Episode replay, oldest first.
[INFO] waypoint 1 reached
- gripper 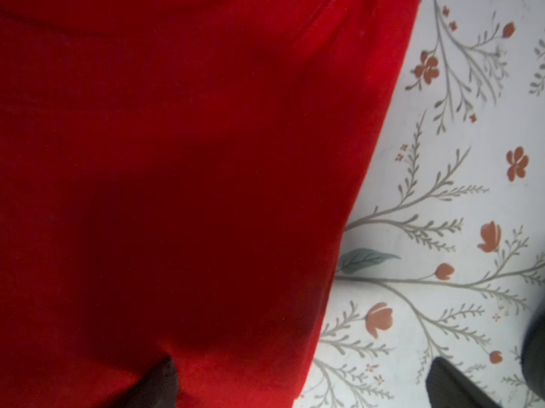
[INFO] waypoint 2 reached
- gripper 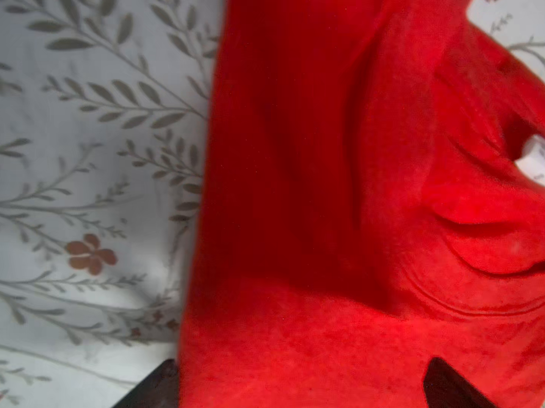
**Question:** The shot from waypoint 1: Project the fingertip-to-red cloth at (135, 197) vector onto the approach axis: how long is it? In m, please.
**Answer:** Approx. 0.015 m.

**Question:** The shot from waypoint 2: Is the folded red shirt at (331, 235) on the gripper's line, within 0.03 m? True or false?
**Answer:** False.

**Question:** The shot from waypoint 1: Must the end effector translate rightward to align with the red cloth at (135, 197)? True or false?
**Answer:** False.

